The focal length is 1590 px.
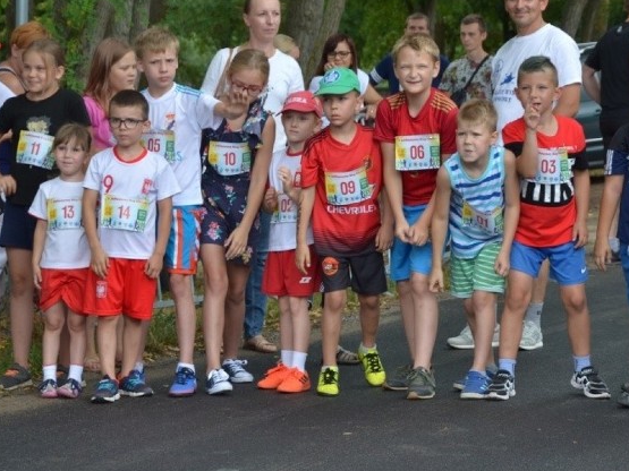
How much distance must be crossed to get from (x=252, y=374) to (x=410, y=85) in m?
1.96

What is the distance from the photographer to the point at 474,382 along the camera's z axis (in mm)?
8353

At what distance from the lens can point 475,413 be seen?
797 cm

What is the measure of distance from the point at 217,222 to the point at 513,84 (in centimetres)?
199

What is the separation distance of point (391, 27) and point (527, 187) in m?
21.4

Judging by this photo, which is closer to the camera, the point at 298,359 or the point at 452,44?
the point at 298,359

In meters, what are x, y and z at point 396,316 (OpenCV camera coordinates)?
(0.59, 0.58, 11.46)

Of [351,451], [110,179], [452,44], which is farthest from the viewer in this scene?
[452,44]

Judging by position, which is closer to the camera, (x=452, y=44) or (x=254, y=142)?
(x=254, y=142)

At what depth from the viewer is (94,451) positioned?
23.4ft

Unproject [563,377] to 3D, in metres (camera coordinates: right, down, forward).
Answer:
(1.39, 0.79, 8.92)

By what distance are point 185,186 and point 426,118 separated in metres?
1.36

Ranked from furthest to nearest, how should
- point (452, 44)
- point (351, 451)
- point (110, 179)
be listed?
1. point (452, 44)
2. point (110, 179)
3. point (351, 451)

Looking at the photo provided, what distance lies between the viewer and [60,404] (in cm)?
823

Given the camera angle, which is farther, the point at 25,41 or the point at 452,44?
the point at 452,44

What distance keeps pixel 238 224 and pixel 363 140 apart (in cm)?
83

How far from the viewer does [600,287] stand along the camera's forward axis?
12.7 metres

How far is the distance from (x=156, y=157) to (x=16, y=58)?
4.94 feet

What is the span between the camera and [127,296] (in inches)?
335

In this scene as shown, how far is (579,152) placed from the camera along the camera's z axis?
27.8 feet

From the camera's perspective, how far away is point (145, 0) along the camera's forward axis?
12.7m

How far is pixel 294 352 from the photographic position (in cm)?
870

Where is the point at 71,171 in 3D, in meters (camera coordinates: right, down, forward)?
(-1.30, -0.34, 8.54)
